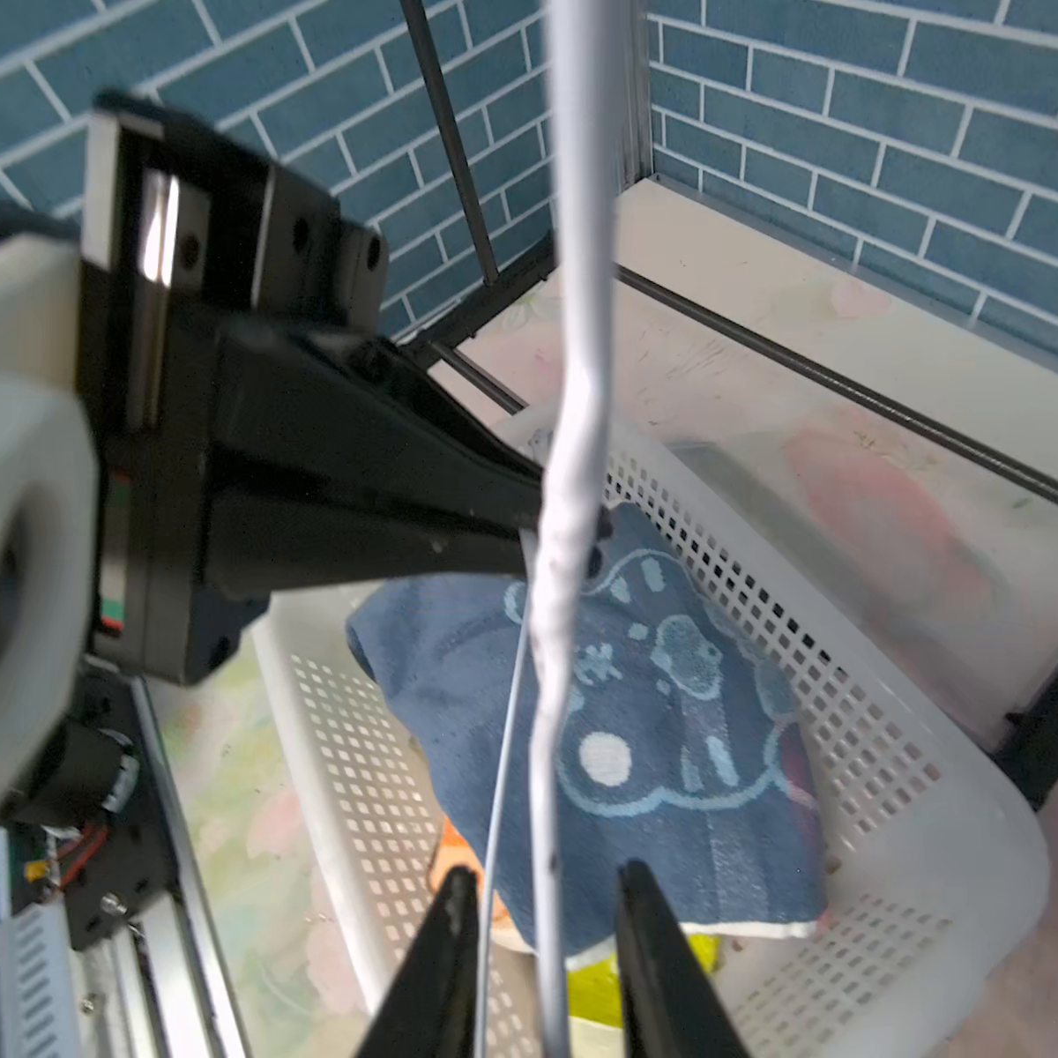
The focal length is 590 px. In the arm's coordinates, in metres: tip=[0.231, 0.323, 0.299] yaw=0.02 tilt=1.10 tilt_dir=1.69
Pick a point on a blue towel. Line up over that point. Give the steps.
Blue towel: pixel (733, 826)
Where the gripper would land: (636, 975)
Error right in the picture ≈ 0.055 m
Error up in the picture ≈ 0.053 m
Picture right, in the arm's axes = (cos(yaw), sin(yaw)) = (cos(0.02), sin(0.02)) = (1.000, 0.020)
Picture up, in the arm's axes = (-sin(yaw), cos(yaw)) = (-0.020, 1.000)
Move = error right × picture right + error up × picture up = 0.055 × (1.000, 0.020) + 0.053 × (-0.020, 1.000) = (0.054, 0.054) m
New position = tip + move = (0.231, 0.323) + (0.054, 0.054) = (0.285, 0.377) m
Length of the move = √(0.054² + 0.054²) = 0.076 m
Lined up before moving (within 0.02 m)? 0.076 ≥ 0.02, so no
